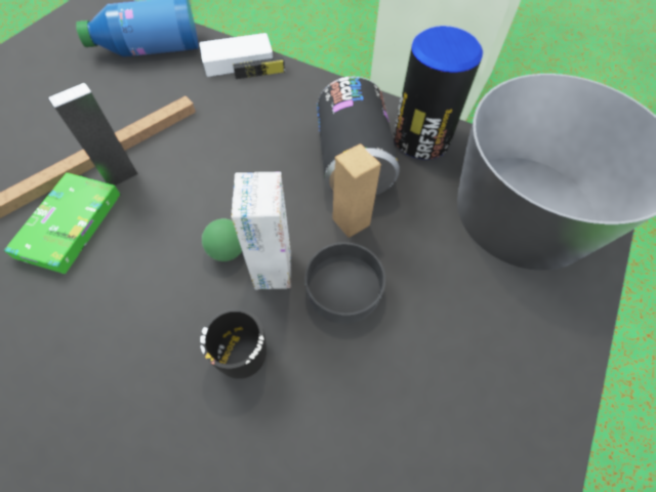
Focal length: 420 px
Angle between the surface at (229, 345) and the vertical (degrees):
90
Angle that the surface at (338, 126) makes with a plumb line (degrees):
56
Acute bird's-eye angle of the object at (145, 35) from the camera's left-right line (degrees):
11
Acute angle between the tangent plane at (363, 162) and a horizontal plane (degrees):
0
